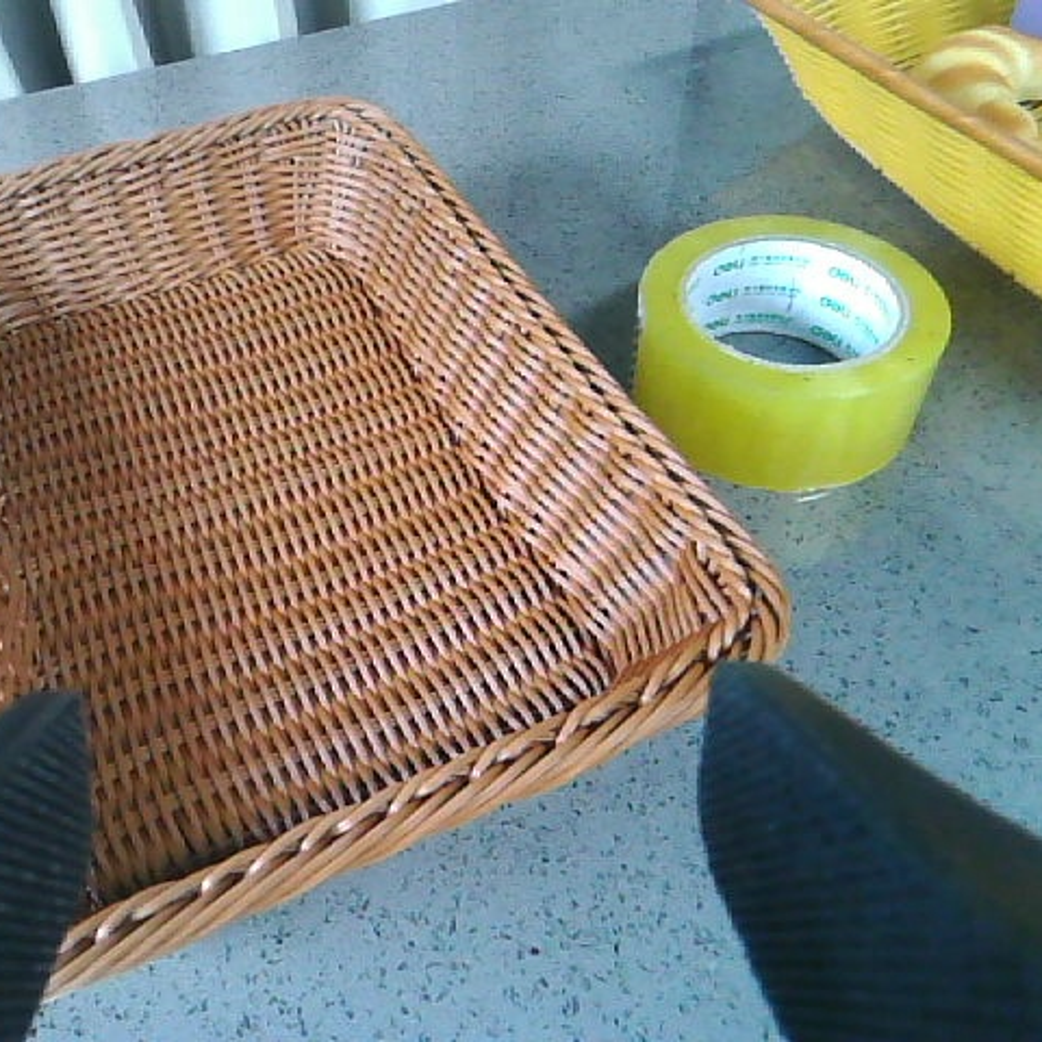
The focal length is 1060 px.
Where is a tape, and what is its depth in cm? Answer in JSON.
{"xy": [765, 424], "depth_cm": 38.0}
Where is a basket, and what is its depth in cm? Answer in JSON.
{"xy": [226, 443], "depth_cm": 41.5}
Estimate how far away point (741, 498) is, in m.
0.400
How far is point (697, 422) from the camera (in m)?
0.396
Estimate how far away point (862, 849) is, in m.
0.081
